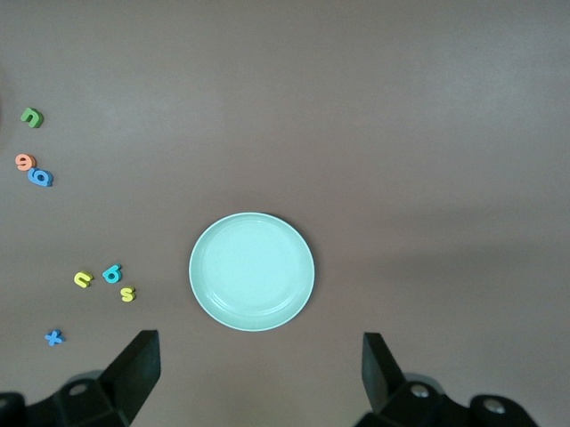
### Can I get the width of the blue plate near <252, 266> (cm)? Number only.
19.9

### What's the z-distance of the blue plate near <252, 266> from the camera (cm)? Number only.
56.4

